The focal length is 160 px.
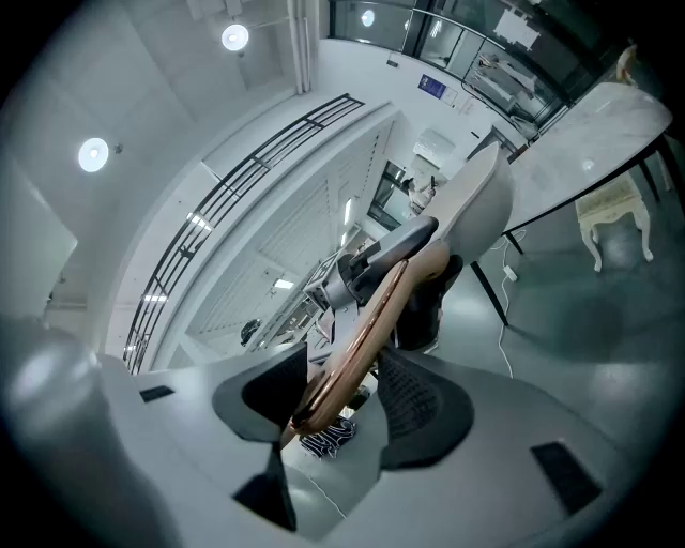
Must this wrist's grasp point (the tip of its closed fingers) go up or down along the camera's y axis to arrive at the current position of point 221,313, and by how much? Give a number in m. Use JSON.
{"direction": "down", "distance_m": 0.745}

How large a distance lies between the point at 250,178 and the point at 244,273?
1.517 metres

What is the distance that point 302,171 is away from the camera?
185.6 cm

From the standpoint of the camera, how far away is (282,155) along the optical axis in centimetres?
211.4

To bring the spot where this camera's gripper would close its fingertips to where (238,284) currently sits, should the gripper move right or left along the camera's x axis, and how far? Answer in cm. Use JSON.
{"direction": "left", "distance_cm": 179.3}

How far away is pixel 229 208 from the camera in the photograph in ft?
6.470

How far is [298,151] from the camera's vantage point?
1.793m

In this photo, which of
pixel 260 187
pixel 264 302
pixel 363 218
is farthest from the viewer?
pixel 363 218

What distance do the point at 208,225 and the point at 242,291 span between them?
1366 mm

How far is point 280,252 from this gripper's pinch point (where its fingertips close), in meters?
3.263

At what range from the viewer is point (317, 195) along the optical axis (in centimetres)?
279.6

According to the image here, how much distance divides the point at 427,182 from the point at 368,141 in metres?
1.457

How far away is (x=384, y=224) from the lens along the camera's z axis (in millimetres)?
5021

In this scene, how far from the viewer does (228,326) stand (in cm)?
299.0

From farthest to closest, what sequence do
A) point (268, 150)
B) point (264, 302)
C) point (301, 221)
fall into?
point (264, 302)
point (301, 221)
point (268, 150)

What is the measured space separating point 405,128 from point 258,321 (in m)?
4.163

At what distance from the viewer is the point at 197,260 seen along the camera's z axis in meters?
1.546

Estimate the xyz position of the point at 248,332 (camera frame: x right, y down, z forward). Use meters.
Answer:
(-1.123, 0.752, 1.693)

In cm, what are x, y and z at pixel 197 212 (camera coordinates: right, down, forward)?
(-217.5, -84.6, 185.5)

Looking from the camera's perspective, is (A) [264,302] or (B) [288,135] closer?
(B) [288,135]

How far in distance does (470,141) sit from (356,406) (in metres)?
4.219

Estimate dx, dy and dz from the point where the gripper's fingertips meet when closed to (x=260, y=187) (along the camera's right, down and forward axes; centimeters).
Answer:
(-98.4, -102.7, 159.1)

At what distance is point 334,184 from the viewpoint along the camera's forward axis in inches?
109.72

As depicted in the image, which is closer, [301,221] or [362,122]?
[362,122]

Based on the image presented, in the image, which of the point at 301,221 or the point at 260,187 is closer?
the point at 260,187

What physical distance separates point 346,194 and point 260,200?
2598 millimetres

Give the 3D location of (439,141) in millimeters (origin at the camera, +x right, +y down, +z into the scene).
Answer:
(1654, -2198, 2118)
